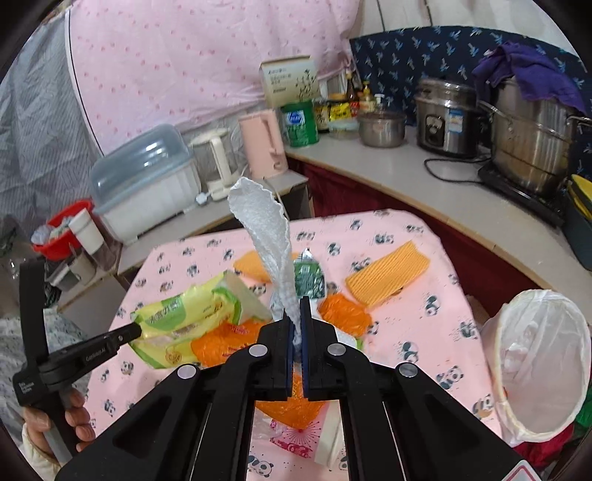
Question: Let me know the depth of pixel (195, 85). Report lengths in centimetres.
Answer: 65.8 centimetres.

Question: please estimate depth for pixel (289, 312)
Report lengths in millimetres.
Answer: Close to 105 millimetres.

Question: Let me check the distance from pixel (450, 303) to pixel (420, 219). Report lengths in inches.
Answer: My estimate is 9.6 inches.

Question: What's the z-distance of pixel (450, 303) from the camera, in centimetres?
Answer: I'd say 27.4 centimetres.

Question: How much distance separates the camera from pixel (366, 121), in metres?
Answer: It's about 0.679 metres away.

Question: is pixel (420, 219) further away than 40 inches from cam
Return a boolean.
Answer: False

